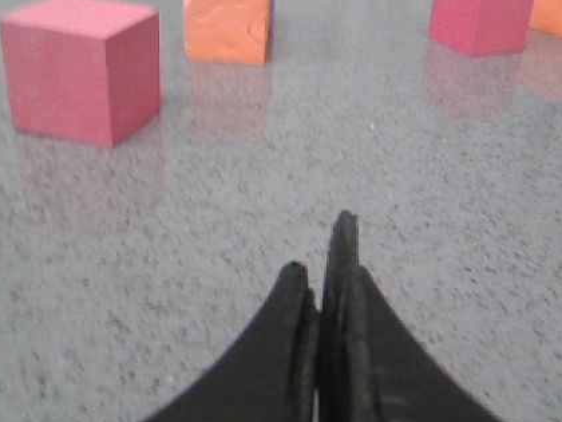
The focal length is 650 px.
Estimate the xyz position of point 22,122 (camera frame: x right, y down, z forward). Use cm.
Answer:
(-13.9, -4.8, 36.5)

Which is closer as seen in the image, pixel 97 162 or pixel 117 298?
pixel 117 298

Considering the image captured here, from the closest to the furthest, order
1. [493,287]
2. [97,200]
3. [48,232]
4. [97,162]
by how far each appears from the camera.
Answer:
[493,287], [48,232], [97,200], [97,162]

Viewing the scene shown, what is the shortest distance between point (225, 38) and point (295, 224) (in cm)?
22.7

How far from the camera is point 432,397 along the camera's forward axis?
0.077m

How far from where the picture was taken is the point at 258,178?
0.334 m

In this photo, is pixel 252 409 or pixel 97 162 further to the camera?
pixel 97 162

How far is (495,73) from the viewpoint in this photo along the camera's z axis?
1.642 ft

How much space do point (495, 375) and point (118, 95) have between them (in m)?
0.235

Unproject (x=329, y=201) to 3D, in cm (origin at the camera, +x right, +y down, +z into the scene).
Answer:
(2.4, -0.5, 31.7)

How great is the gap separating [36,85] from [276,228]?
15.4 centimetres

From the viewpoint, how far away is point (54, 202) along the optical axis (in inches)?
12.15

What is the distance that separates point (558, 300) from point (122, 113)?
0.237m

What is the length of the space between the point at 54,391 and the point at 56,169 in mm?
148

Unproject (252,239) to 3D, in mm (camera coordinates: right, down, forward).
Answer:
(-12, 12, 288)

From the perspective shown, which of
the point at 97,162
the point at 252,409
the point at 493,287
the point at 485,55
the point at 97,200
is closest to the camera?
the point at 252,409

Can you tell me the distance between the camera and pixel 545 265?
0.277 metres

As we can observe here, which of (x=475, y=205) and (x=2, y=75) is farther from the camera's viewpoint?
(x=2, y=75)

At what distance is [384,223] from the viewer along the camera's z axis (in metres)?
0.303

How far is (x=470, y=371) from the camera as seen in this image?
22.4 cm

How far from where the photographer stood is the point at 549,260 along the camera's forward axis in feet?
0.923

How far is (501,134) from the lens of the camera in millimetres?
395

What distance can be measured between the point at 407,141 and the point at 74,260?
0.201 metres
